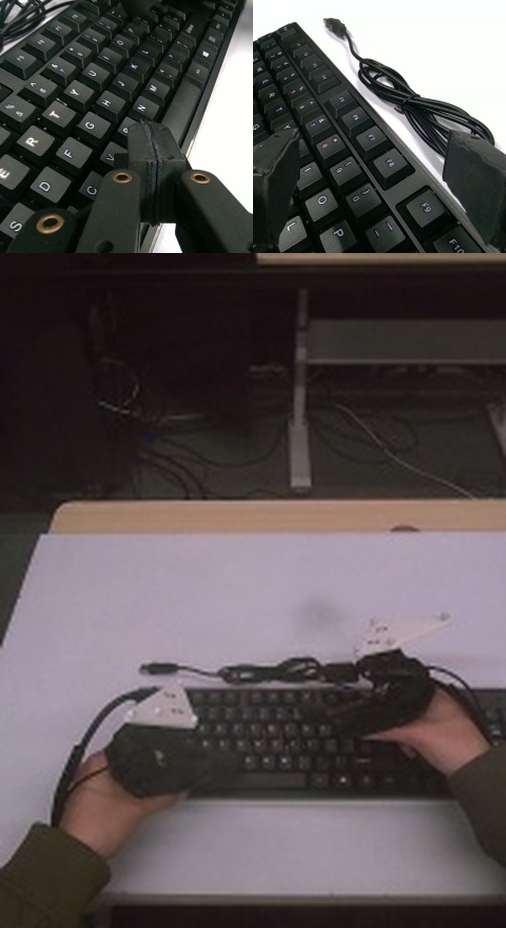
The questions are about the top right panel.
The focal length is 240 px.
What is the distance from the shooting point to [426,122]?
6.32 inches

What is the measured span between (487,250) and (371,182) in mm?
57

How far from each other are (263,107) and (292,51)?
64 millimetres

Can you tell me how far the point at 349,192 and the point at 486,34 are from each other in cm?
18.9

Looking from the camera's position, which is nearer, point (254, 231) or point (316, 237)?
point (254, 231)

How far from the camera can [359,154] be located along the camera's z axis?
13.8cm

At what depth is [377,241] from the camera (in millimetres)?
106

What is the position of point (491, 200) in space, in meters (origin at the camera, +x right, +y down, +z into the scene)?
(0.031, 0.021, 0.072)

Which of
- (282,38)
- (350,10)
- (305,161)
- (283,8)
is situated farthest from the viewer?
(283,8)

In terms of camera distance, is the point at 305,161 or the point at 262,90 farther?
the point at 262,90

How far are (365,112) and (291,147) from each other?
7.7cm

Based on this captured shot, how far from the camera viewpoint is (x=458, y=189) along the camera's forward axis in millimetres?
89

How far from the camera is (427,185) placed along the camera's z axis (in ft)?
0.405

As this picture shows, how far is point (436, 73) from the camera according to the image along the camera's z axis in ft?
0.658

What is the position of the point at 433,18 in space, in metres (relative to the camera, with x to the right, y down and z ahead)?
(0.053, -0.107, 0.250)

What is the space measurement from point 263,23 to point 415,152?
255 millimetres

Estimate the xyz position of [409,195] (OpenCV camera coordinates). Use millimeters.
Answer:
(14, 33, 121)

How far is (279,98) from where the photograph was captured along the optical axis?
0.557 feet

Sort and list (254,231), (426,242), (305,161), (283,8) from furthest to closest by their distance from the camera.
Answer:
1. (283,8)
2. (305,161)
3. (426,242)
4. (254,231)

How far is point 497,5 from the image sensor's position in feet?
0.826

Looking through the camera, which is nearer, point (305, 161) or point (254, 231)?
point (254, 231)

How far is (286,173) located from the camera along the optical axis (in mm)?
75

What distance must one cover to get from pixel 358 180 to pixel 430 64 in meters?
0.126
